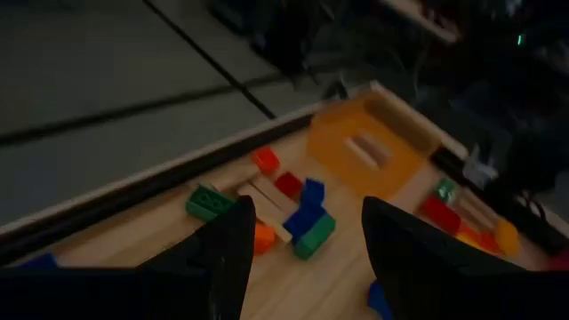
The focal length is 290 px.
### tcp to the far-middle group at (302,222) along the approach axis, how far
231 mm.

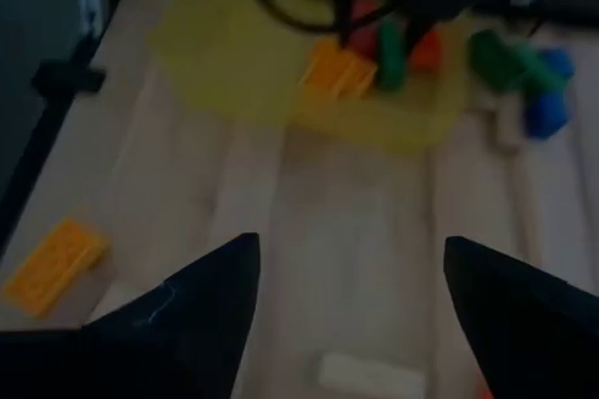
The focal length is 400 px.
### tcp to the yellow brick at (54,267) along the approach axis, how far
140 mm.

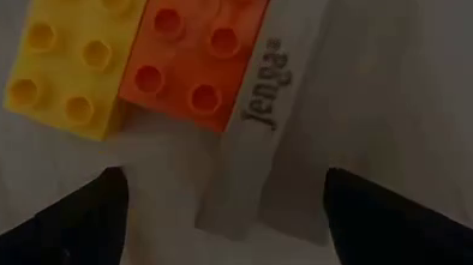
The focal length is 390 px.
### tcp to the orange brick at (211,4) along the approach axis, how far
14 mm.

